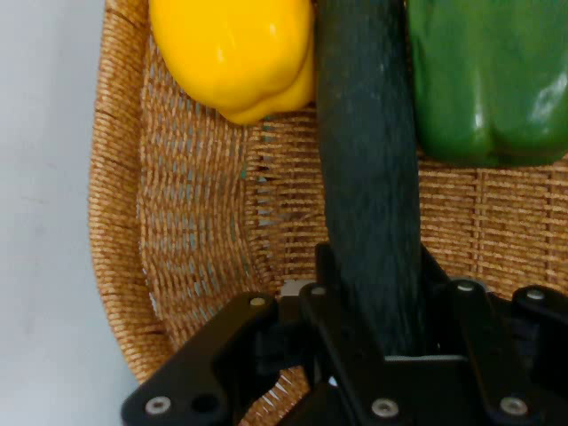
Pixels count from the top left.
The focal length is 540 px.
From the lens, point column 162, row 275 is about 25.2 centimeters away.
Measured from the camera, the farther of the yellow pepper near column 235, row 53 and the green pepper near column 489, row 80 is the yellow pepper.
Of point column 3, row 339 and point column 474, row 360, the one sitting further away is point column 3, row 339.
